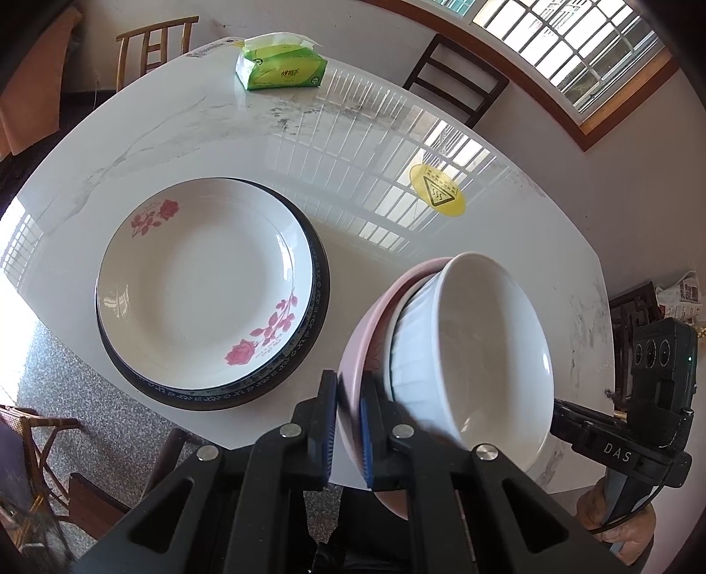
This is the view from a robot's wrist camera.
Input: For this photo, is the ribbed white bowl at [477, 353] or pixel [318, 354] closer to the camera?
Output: The ribbed white bowl at [477, 353].
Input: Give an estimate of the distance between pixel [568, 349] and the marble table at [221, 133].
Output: 63.0 centimeters.
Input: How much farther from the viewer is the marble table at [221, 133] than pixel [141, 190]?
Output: 5.4 centimeters.
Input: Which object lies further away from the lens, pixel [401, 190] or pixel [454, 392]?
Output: Pixel [401, 190].
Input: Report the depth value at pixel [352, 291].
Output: 24.8 centimeters.
